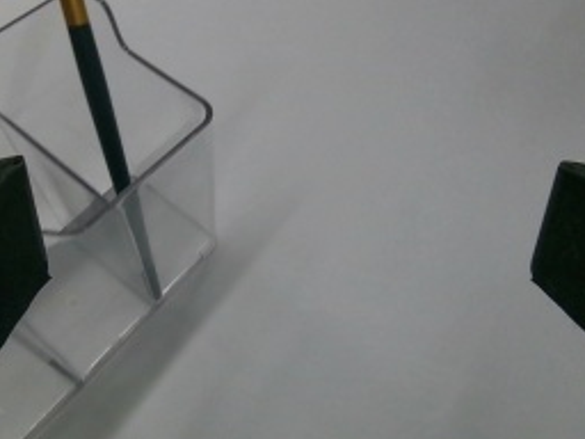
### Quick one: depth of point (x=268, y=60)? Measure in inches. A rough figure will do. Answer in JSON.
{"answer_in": 11}

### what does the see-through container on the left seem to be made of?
clear plastic

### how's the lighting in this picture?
it's fairly dim and grey, with soft shadows on the surface.

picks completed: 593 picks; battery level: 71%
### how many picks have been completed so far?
593 picks have been completed so far.

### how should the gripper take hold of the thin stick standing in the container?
close gently around the part sticking up above the rim and lift it along its slant so it doesn't catch on the walls.

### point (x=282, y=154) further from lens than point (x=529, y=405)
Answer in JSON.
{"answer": true}

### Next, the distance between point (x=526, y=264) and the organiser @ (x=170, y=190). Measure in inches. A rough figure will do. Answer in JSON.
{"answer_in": 7}

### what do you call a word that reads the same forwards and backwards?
it's called a palindrome.

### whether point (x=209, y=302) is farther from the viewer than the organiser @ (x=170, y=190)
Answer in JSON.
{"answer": true}

